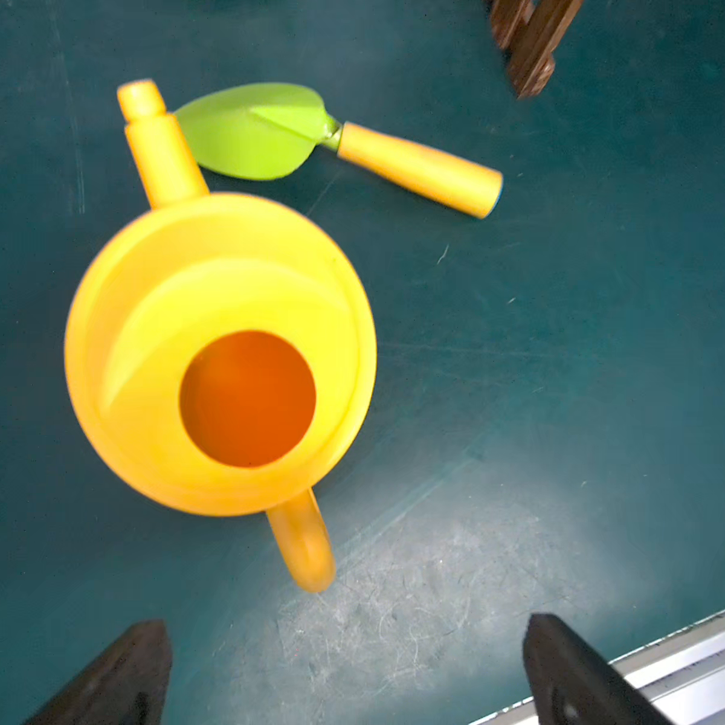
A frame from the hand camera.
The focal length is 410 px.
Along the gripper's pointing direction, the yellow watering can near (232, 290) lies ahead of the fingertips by 65 millimetres.
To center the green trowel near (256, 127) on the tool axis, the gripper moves 53 millimetres to the left and 103 millimetres up.
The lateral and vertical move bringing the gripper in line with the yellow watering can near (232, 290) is 38 millimetres to the left and 53 millimetres up.
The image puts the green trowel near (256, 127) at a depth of 231 millimetres.
